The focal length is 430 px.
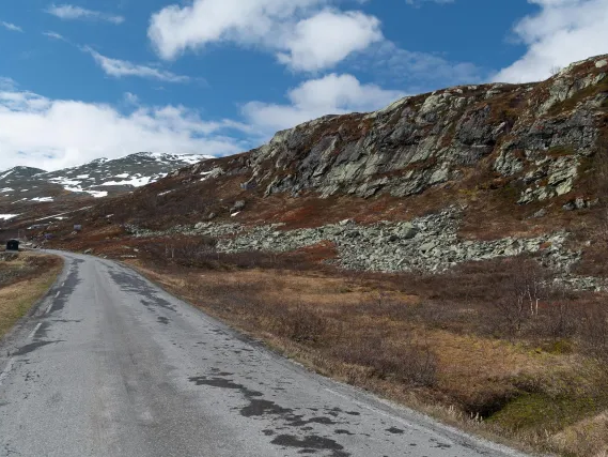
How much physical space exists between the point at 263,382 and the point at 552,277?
26631 millimetres

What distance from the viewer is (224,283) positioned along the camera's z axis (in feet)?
114

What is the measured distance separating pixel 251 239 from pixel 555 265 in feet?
144

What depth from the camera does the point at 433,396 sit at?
10.3 m

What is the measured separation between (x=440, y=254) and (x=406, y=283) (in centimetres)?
957

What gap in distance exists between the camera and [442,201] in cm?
5985

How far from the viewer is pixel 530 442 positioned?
617 centimetres

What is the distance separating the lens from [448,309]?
22637 millimetres

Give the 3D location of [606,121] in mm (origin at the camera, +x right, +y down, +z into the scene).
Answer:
(37485, -13234, 52341)

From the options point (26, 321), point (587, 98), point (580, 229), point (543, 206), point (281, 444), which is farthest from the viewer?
point (587, 98)

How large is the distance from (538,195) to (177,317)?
46558 millimetres

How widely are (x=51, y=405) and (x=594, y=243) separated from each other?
3700 cm

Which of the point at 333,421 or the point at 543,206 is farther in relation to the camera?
the point at 543,206

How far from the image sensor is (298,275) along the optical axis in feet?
131

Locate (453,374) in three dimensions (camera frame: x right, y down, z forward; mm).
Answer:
(4549, 4422, 12936)

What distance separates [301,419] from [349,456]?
1.42 m

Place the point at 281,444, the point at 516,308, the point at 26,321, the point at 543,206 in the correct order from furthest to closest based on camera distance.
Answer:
the point at 543,206
the point at 516,308
the point at 26,321
the point at 281,444

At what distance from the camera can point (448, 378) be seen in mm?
12482

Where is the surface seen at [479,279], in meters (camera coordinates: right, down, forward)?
(12.22, 3.58, 29.64)

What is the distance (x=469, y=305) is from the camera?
24070mm

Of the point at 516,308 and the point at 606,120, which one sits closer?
the point at 516,308

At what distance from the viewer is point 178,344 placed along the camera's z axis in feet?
38.7

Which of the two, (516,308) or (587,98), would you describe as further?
(587,98)
